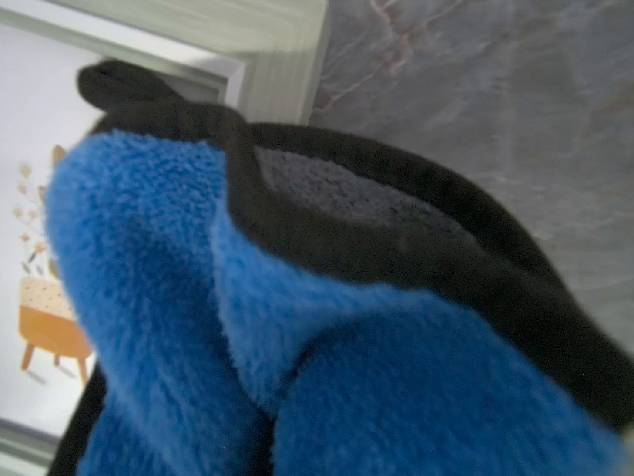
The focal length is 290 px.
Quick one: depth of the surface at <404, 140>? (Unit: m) 0.10
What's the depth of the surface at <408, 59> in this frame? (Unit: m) 0.09
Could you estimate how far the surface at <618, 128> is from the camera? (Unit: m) 0.09
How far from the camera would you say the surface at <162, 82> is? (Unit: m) 0.09
